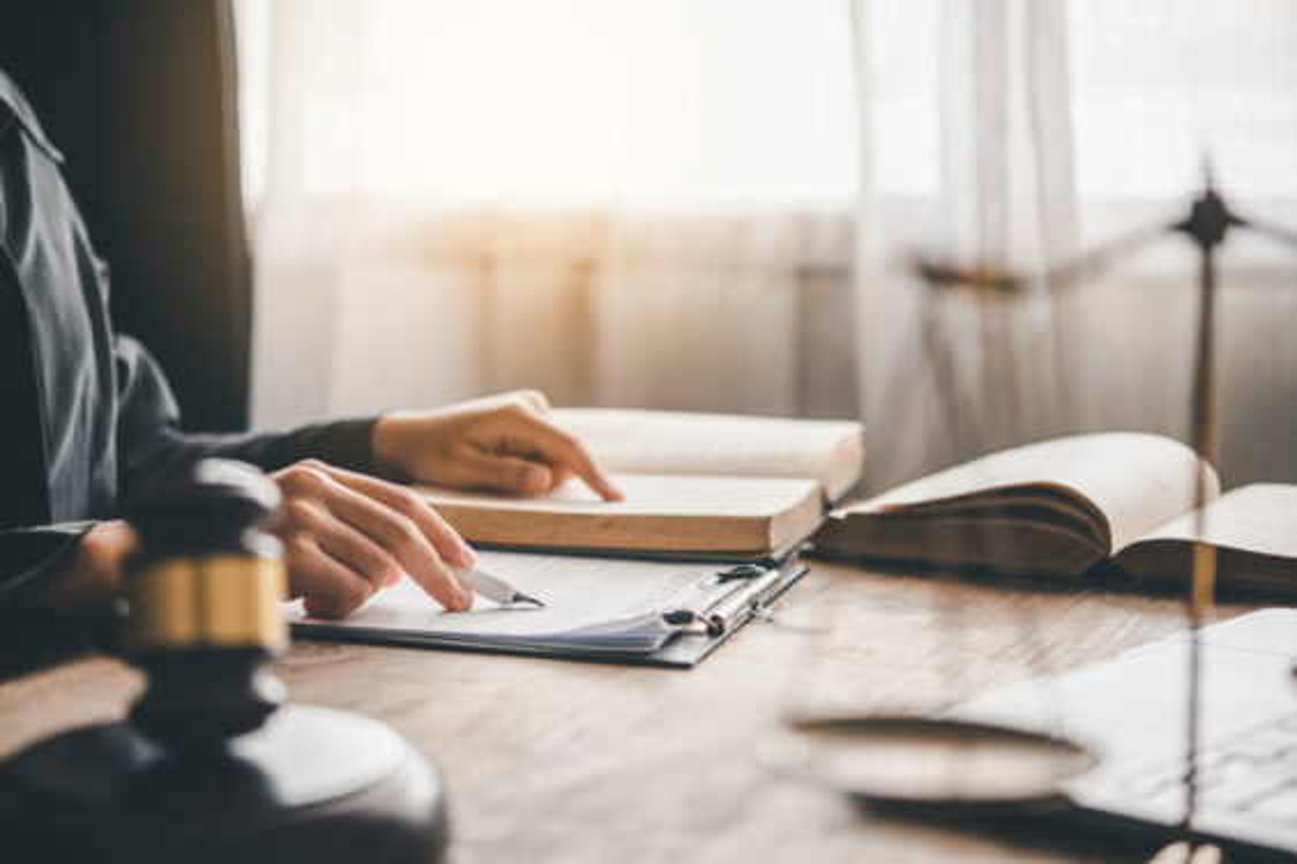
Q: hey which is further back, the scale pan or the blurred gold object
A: the scale pan
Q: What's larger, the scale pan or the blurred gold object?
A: the scale pan
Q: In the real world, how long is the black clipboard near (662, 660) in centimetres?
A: 26.6cm
